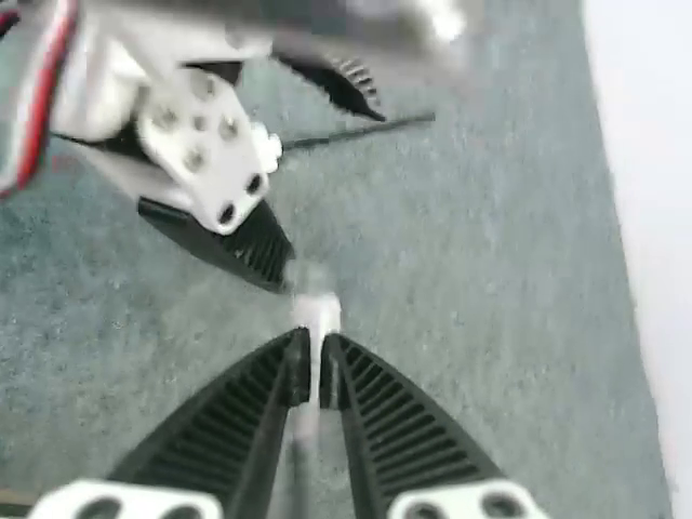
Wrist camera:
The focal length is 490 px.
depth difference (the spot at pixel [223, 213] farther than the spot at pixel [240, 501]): 51mm.
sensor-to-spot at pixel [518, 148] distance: 421mm.
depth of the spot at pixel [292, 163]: 331mm.
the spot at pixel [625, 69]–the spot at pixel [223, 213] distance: 451mm.
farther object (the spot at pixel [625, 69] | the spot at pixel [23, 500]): The spot at pixel [625, 69].
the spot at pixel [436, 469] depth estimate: 83mm.
